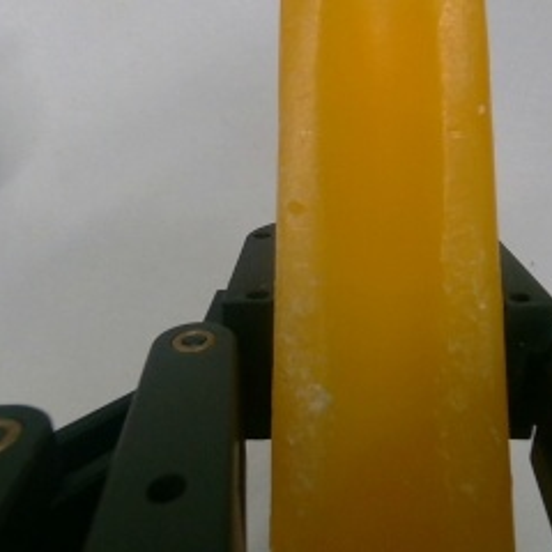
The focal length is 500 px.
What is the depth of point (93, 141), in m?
0.21
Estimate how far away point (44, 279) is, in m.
0.19
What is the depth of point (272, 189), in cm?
20.5
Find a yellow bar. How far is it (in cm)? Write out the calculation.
Pixel: (392, 481)
Edges: (277, 275), (497, 275)
Size in the image = 497 - 277 = 220 px
Real size ≈ 3.3 cm
Depth = focal length * real size / size in the image = 500 * 3.3 / 220 = 7.5 cm
